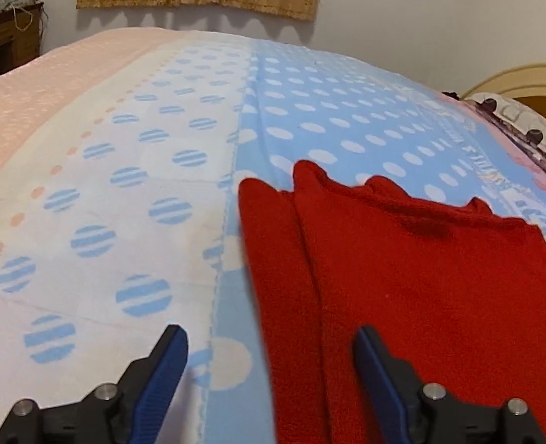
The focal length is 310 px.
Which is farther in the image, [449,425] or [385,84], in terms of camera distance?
[385,84]

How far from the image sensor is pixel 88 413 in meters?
0.057

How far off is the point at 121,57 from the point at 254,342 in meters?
0.621

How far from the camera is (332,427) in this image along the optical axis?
0.293 ft

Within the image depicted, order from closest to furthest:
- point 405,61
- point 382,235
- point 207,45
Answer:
point 382,235, point 207,45, point 405,61

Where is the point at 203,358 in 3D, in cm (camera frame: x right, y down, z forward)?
(-3.3, 6.4, 13.1)

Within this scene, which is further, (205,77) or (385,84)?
(385,84)

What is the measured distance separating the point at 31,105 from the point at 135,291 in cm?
34.4

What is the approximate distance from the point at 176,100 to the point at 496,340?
40.6 cm

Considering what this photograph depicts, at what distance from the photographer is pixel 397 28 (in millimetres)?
1651

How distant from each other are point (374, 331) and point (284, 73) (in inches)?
21.87

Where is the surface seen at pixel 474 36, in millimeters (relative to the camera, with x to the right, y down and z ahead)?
(1263, -1211, 1371)

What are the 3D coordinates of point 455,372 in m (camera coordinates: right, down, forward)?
(0.095, 0.075, 0.125)

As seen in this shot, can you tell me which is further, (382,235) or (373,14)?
(373,14)

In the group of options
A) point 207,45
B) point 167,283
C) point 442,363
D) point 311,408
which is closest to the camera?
point 311,408

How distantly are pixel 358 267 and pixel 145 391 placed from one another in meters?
0.118

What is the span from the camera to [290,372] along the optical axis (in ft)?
0.364

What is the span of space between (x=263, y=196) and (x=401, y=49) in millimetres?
2159

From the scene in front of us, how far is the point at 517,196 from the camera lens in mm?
411

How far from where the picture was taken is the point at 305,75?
578 millimetres

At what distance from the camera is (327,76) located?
622 mm

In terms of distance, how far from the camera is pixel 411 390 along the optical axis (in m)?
0.071

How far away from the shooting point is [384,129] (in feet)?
1.416
